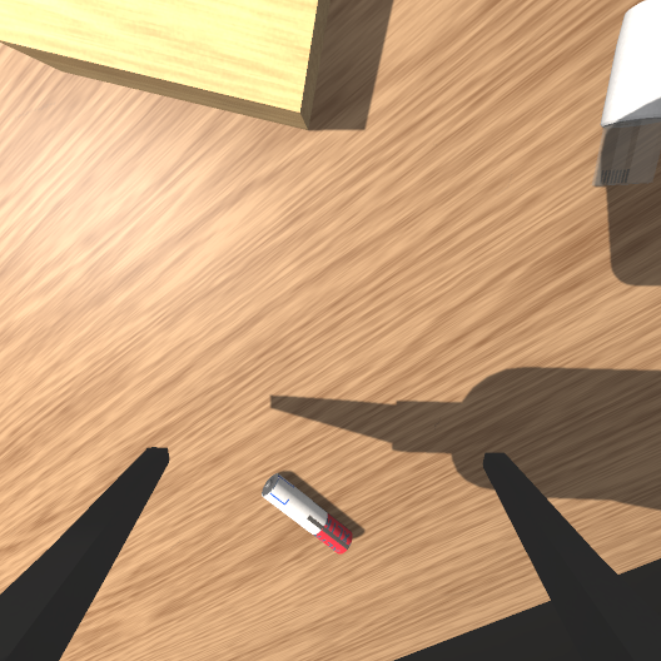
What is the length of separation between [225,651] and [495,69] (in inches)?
11.21

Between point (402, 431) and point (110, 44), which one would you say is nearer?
point (110, 44)

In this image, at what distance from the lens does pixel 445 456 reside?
14.0 cm

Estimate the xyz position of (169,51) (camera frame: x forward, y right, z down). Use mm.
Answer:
(80, -36, -62)

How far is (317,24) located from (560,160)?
77 mm

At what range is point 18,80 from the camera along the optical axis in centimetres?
10.1

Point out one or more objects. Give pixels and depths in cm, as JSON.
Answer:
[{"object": "plug", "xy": [640, 93], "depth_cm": 8.7}, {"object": "block", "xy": [177, 40], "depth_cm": 7.9}, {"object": "battery", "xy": [307, 513], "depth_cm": 14.1}]

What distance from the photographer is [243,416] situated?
137mm

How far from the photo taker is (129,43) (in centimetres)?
7.9

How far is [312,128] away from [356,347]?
0.07 m

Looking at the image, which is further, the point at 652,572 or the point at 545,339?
the point at 652,572

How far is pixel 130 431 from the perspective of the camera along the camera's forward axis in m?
0.14

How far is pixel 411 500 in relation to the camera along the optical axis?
0.15 meters

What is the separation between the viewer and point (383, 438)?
13.9 cm

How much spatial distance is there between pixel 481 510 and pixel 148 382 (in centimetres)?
14.8

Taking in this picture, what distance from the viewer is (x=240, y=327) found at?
124 millimetres

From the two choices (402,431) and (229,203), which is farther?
(402,431)

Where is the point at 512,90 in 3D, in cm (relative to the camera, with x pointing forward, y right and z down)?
(9.8, 5.0, -6.6)
